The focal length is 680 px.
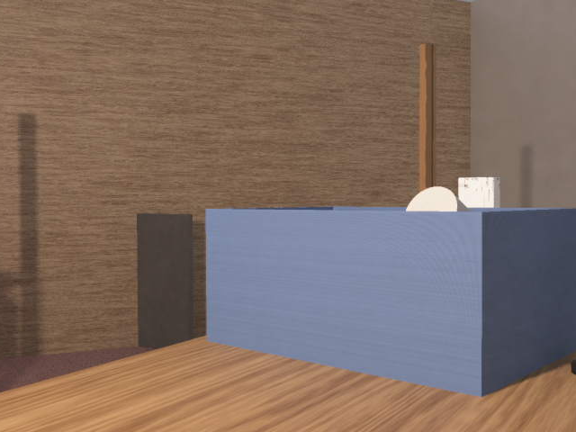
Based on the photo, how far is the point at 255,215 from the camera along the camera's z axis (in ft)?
2.652

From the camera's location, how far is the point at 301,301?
0.762 meters

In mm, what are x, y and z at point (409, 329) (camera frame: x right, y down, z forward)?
(120, 113, 668)

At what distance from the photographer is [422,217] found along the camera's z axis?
0.655 meters

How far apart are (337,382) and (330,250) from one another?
14.1 cm

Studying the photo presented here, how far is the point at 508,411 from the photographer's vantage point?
1.887 feet

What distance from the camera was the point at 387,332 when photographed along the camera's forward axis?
0.685m

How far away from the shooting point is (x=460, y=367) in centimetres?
63.1

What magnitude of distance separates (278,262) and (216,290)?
0.378 feet

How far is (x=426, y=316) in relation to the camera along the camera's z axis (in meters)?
0.655

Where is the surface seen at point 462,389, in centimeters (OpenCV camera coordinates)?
(16.3, 16.2, 63.0)

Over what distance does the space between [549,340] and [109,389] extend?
468 mm

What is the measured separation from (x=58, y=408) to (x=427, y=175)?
1.987 metres

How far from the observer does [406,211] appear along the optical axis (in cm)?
66.7

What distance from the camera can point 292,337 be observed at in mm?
773

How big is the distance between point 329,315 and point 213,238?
203 millimetres

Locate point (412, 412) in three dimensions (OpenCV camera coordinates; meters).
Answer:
(0.106, 0.168, 0.575)
